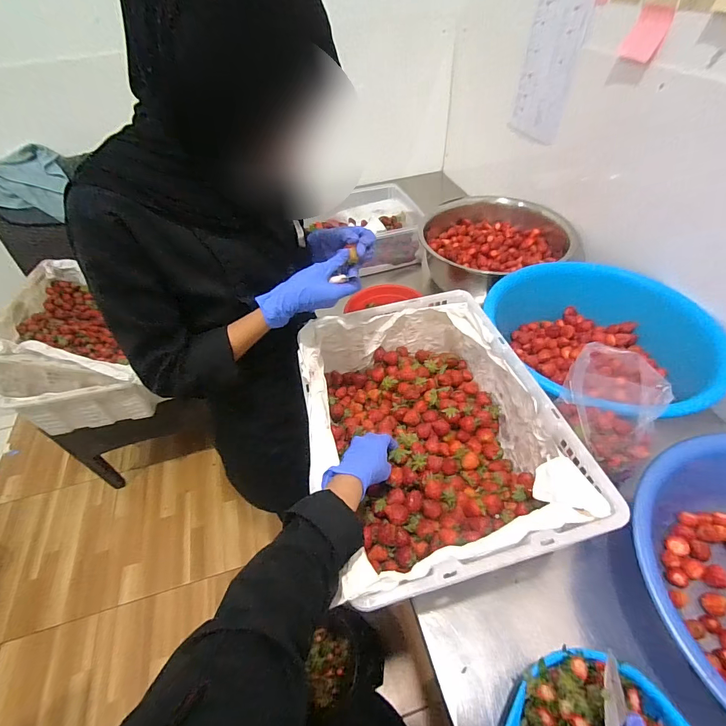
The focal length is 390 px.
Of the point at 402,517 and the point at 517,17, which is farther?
the point at 517,17

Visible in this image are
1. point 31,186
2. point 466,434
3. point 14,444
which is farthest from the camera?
point 14,444

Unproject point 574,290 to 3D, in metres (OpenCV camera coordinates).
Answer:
(0.464, -0.160, 0.852)

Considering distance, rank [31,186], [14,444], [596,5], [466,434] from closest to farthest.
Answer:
[466,434], [596,5], [31,186], [14,444]

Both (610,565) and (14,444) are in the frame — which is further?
(14,444)

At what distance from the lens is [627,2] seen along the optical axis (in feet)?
2.36

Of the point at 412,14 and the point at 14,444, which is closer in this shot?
the point at 412,14

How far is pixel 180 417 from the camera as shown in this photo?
5.058 feet

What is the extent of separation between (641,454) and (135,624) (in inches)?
54.21

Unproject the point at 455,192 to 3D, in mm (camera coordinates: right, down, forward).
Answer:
(360, -666, 1511)

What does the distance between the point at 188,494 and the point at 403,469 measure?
1.13m

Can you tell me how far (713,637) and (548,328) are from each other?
56.6 cm

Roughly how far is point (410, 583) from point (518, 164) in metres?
1.20

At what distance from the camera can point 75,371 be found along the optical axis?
0.99 metres

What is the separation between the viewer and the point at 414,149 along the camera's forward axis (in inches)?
60.20

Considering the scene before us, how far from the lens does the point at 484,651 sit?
513 mm

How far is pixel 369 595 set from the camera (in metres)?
0.42

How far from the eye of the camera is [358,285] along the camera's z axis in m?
0.57

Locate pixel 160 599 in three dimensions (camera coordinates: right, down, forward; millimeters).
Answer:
(-616, 718, 1179)

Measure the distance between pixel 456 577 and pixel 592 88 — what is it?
1015 mm

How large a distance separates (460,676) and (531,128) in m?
1.22

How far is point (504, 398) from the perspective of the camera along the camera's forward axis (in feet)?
2.22

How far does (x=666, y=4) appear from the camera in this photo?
65.7 centimetres
